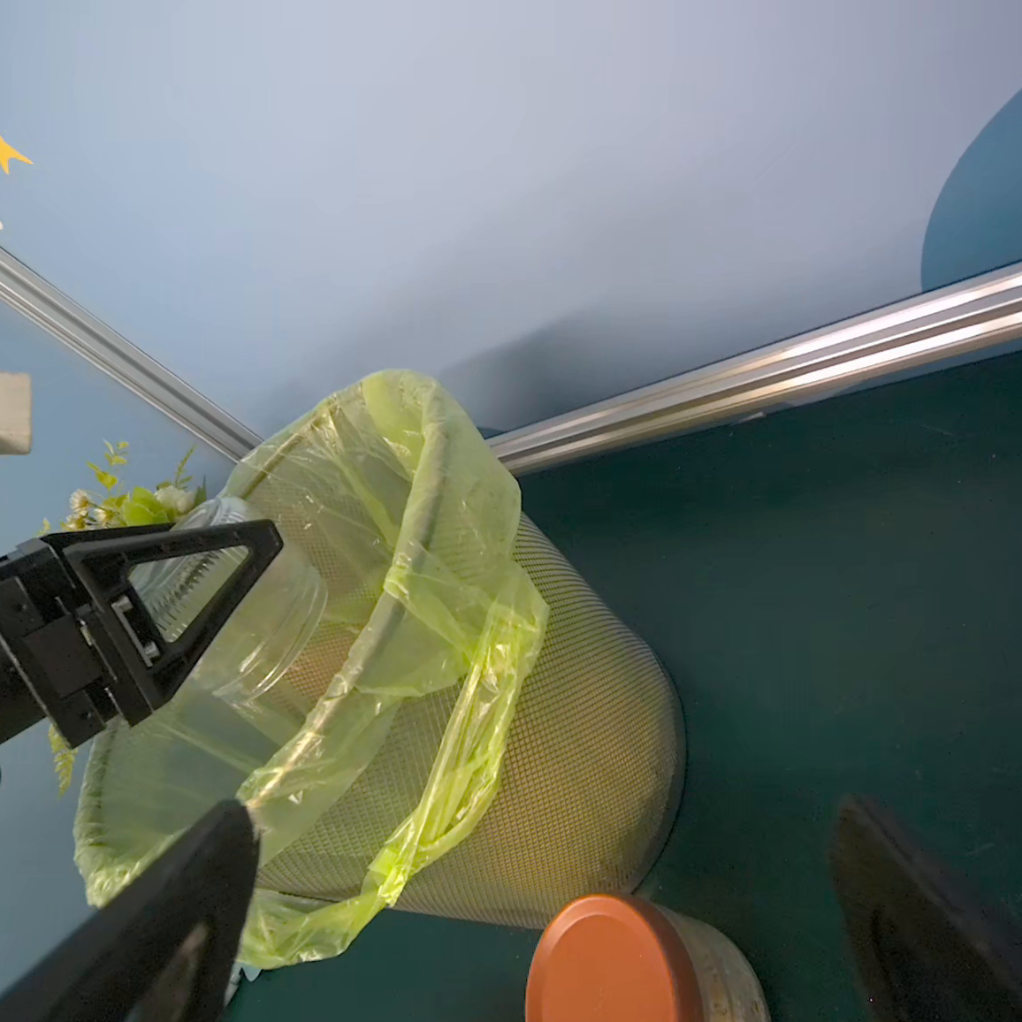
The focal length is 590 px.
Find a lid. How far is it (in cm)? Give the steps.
Position in the image: (612, 981)
Edge pixels: (528, 978), (695, 978)
Size in the image = 695 - 528 = 167 px
True size ≈ 8.1 cm
Depth = focal length × true size / size in the image = 590 × 8.1 / 167 = 28.6 cm
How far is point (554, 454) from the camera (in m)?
0.617
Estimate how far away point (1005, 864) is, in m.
0.290
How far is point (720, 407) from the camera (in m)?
0.510
